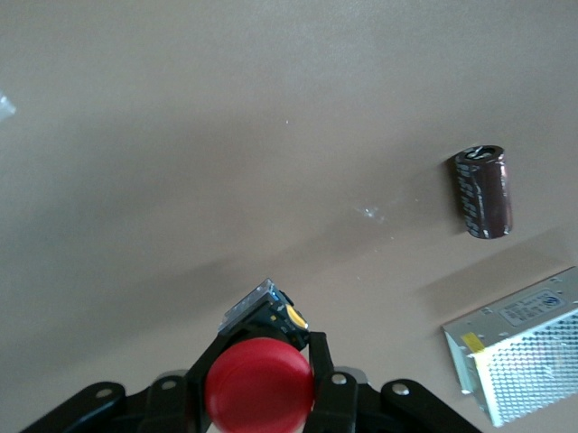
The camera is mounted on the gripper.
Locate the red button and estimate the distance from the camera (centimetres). 260,386, 12.4 cm
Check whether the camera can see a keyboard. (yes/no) no
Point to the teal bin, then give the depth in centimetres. not in the image
